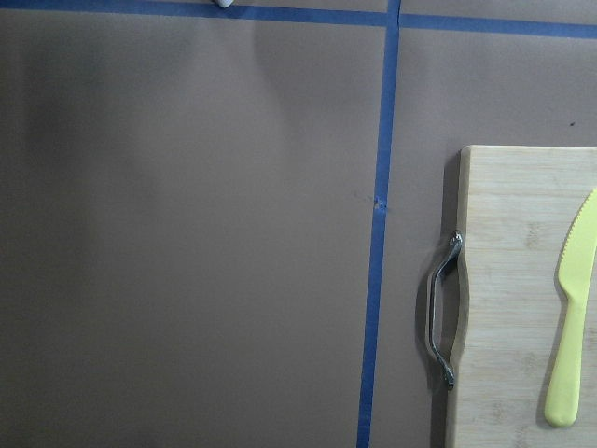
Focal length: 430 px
Question: From the camera, how far is the spot at 204,332, in millimeters? Spell it out.
Answer: three hundred twenty-five millimetres

Question: From the camera, how far is the spot at 402,299, in millimeters? Spell it out.
Answer: three hundred twenty-three millimetres

Question: From the camera, how far is the spot at 232,279, in millimeters? Spell it out.
Answer: three hundred twenty-two millimetres

Question: From the camera, how far is the spot at 131,432, in millimeters? Spell it out.
Answer: three hundred twenty-nine millimetres

